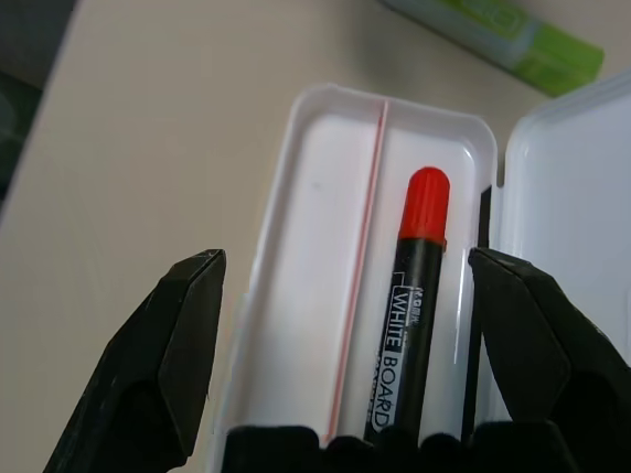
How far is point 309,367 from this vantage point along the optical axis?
0.16m

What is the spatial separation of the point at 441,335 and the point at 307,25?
0.15 meters

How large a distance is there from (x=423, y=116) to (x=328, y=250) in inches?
2.82

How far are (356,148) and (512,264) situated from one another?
94 mm

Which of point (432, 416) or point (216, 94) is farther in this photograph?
point (216, 94)

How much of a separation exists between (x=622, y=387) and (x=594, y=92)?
118 mm

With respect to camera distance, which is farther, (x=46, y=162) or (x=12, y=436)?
(x=46, y=162)

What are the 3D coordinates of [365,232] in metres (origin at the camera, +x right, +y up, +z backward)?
(0.020, 0.002, -0.170)

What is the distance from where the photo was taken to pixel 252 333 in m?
0.16

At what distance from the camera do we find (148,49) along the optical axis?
0.19 meters

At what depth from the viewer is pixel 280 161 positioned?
17.7 centimetres

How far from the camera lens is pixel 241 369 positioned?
0.16 m

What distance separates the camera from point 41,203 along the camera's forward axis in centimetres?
16.9

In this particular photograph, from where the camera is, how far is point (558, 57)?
0.20 meters

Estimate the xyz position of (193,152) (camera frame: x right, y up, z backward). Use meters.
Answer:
(-0.050, 0.035, -0.179)

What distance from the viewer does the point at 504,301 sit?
4.03 inches

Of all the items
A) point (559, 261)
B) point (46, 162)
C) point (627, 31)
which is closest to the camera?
point (559, 261)

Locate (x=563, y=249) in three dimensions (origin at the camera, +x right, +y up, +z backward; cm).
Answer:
(8.4, -0.5, -14.6)

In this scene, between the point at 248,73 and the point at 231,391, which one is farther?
the point at 248,73

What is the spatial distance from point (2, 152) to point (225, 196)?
0.827ft

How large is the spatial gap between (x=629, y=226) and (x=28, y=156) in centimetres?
21.9

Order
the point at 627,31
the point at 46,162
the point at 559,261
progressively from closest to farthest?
the point at 559,261 < the point at 46,162 < the point at 627,31

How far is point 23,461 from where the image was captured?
0.472ft
